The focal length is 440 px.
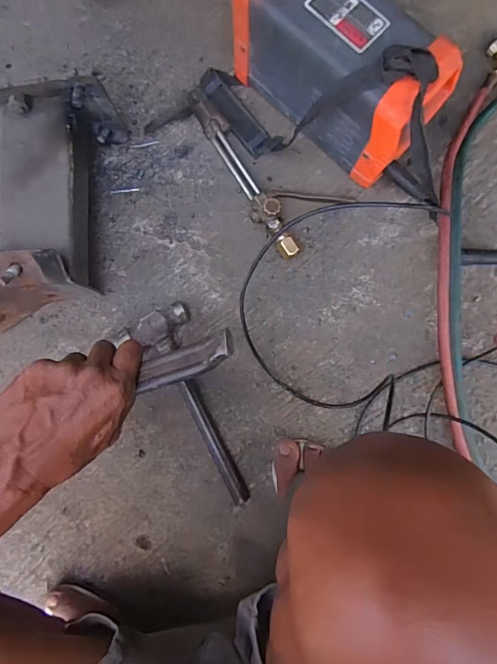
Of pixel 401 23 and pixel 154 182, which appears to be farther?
pixel 154 182

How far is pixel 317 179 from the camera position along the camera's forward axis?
603mm

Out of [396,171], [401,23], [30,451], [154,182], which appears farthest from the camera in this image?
[154,182]

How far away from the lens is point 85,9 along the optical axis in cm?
61.5

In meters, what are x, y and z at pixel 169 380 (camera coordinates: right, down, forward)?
(-0.062, 0.037, 0.342)

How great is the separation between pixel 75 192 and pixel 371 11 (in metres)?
0.384

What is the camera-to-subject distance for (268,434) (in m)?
0.595

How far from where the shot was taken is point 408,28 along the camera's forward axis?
0.449 m

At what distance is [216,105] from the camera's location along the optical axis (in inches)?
23.49

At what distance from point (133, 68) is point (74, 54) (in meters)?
0.091

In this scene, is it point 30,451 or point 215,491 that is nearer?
point 30,451

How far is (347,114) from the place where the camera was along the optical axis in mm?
481

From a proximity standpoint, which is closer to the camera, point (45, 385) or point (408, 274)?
point (45, 385)

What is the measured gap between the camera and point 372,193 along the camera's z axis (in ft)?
1.972

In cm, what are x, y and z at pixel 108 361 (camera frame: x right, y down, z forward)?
(-11.2, 2.3, 34.4)

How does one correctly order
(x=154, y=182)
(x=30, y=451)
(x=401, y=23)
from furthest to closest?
(x=154, y=182), (x=401, y=23), (x=30, y=451)

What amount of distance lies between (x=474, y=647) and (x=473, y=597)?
1.6cm

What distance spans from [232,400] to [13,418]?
1.080 ft

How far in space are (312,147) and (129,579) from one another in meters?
0.630

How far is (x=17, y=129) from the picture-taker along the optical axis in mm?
530

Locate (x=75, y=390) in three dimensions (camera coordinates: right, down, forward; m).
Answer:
(-0.128, 0.042, 0.319)

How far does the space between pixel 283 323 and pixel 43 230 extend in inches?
12.89

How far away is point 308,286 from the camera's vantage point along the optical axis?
598 millimetres
